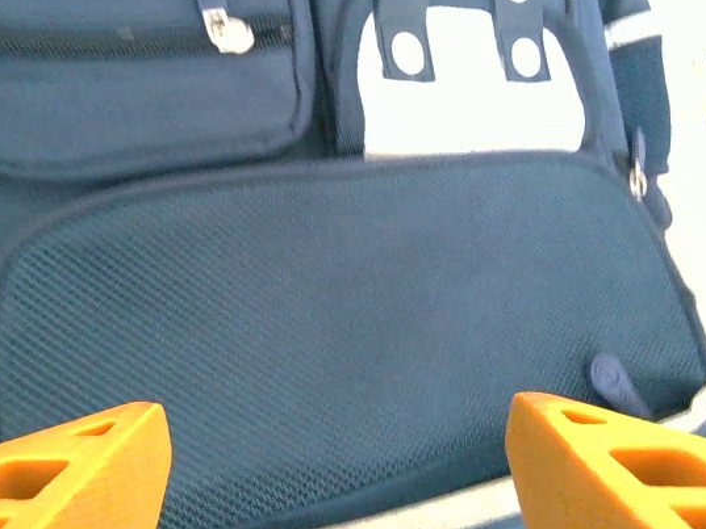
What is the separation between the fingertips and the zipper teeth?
Approx. 5.5 inches.

